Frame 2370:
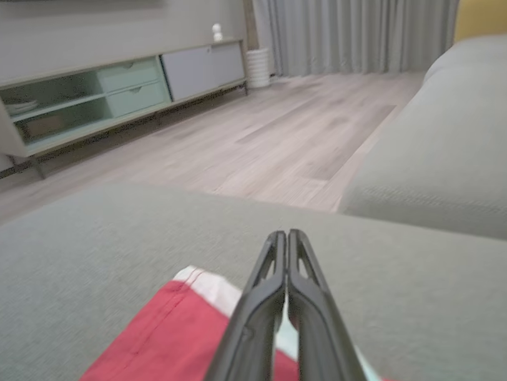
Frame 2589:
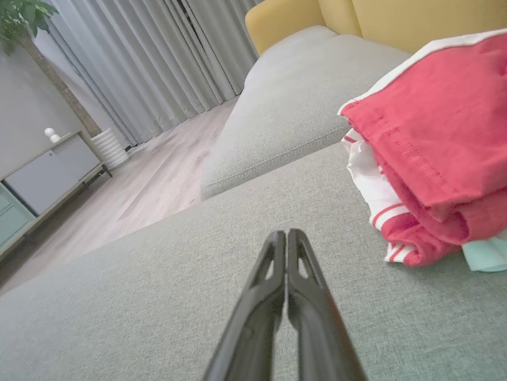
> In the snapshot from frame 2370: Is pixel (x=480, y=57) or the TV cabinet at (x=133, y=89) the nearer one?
Pixel (x=480, y=57).
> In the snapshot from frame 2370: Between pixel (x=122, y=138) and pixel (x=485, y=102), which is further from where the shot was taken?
Pixel (x=122, y=138).
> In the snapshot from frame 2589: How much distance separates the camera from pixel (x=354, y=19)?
~1.42 metres.
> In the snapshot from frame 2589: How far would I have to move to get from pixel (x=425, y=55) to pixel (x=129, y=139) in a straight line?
~4.18 metres.
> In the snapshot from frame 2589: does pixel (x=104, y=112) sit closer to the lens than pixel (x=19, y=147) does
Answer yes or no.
No.
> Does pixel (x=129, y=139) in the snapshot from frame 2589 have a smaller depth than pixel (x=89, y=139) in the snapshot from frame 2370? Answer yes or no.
No.
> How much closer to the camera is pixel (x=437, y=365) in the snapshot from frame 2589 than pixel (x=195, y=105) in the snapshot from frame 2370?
2.82 metres.
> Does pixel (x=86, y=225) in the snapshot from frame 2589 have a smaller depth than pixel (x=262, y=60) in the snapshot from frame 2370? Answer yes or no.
Yes.
